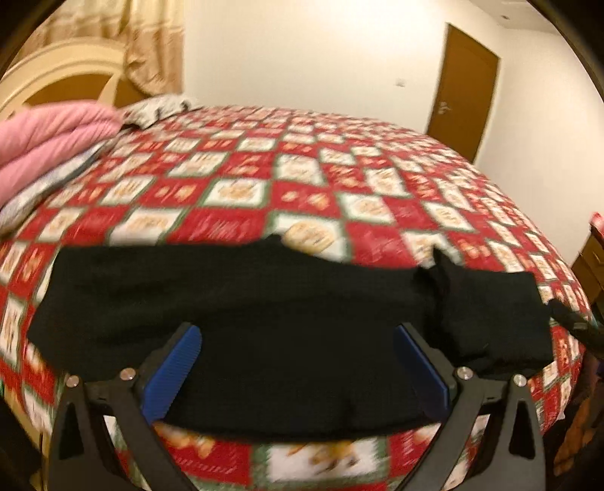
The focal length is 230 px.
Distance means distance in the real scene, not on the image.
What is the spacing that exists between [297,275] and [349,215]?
158mm

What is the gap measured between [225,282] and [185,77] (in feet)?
7.011

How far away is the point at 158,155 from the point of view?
1.398 ft

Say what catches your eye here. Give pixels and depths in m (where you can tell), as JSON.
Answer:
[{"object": "cream headboard", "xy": [64, 68]}, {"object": "brown door", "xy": [464, 91]}, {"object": "patterned pillow", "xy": [159, 110], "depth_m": 0.740}]

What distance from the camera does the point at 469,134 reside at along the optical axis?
6.192 ft

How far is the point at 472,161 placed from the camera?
6.971 ft

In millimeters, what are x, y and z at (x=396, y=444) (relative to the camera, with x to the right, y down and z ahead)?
(72, 134, 113)

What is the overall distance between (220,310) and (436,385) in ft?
0.477

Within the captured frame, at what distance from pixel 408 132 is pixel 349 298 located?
4.414ft

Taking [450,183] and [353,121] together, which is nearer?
[450,183]

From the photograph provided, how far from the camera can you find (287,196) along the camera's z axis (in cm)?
31.3

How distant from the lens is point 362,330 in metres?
0.163

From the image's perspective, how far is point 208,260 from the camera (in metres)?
0.192

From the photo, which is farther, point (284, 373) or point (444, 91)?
point (444, 91)

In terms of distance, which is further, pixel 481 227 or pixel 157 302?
pixel 481 227

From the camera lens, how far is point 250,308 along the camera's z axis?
16.6 centimetres

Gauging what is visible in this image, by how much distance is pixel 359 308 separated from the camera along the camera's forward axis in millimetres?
178

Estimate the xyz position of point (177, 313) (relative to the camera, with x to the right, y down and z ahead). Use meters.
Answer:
(-0.089, 0.042, 0.155)
